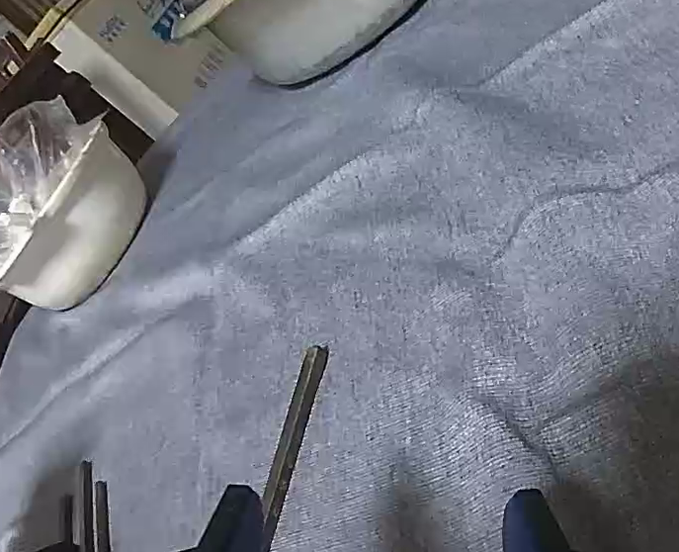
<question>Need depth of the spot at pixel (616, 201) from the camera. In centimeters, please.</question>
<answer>About 17.9 centimeters.</answer>
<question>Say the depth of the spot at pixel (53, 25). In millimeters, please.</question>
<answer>It's 1497 millimeters away.</answer>
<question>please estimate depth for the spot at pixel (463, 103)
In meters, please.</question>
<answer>Close to 0.272 meters.</answer>
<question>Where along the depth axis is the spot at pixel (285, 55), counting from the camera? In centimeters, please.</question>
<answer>About 40.7 centimeters.</answer>
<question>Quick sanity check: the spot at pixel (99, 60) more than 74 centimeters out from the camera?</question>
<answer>Yes</answer>
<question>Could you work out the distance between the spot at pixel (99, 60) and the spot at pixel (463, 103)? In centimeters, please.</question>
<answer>I'd say 163.0 centimeters.</answer>
